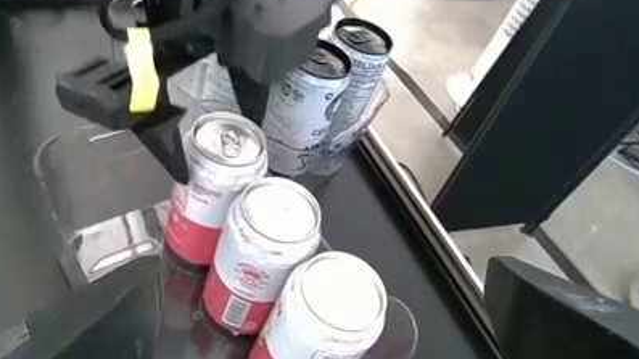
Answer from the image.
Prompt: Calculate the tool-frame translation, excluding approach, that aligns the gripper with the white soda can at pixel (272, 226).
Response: 12 mm to the left, then 83 mm down

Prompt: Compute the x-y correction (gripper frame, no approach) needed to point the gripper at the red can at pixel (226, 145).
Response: 45 mm to the left, then 44 mm down

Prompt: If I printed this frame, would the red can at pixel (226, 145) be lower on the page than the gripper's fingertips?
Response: no

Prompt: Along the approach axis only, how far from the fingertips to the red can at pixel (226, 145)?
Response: 262 mm

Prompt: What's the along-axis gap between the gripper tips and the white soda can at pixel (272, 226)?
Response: 209 mm

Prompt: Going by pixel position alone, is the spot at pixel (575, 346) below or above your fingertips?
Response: below

